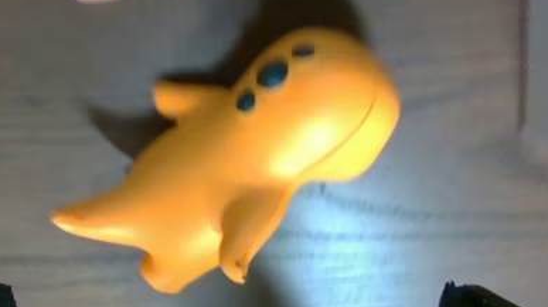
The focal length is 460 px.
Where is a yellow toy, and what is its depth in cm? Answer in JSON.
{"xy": [282, 132], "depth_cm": 17.6}
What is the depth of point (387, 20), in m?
0.220
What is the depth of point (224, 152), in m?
0.185
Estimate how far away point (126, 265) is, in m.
0.273
